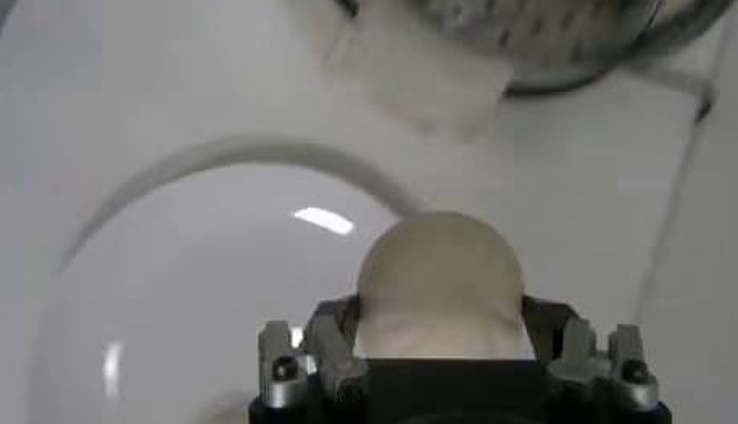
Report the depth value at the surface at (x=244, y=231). 43.3 cm
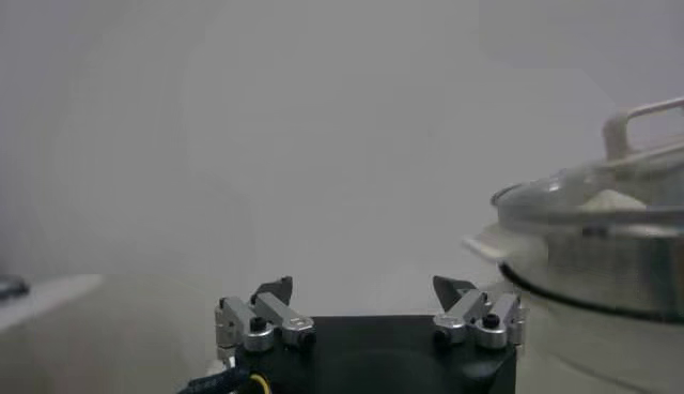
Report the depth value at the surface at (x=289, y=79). 62.2 cm
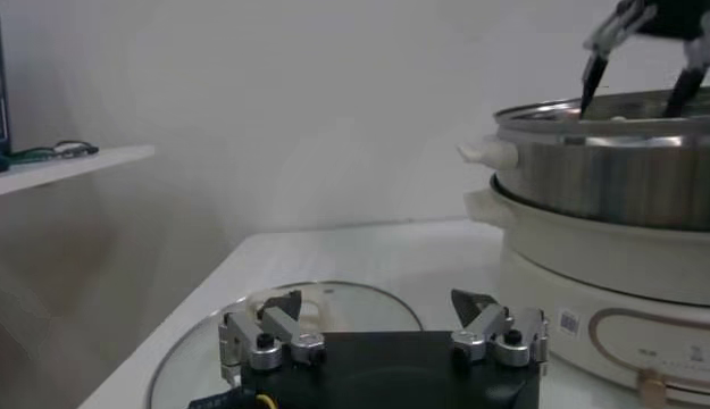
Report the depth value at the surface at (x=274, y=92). 70.2 cm
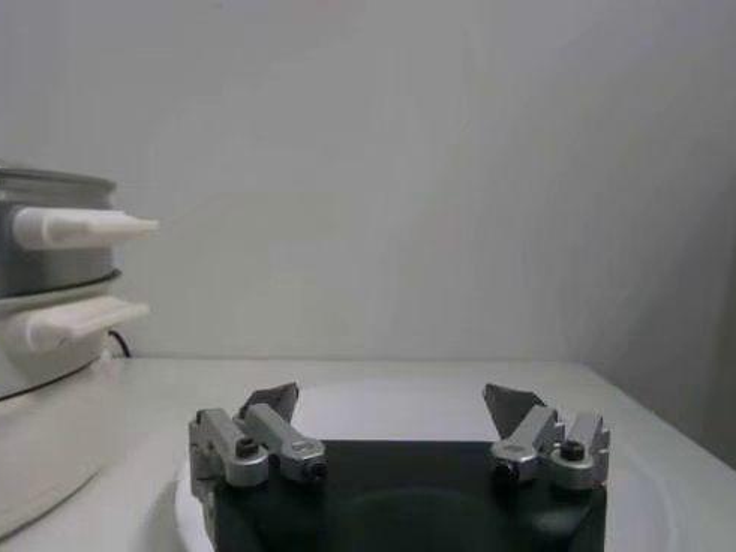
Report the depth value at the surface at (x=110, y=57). 63.6 cm
